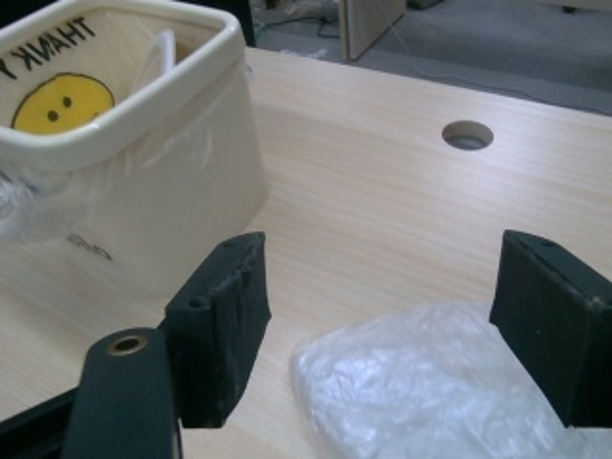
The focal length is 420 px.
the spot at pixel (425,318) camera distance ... 24.1 cm.
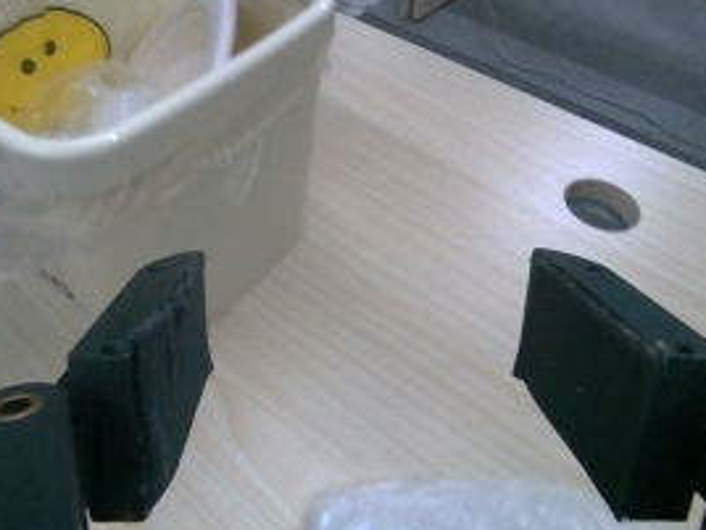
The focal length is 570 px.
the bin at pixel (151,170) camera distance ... 19.4 cm.
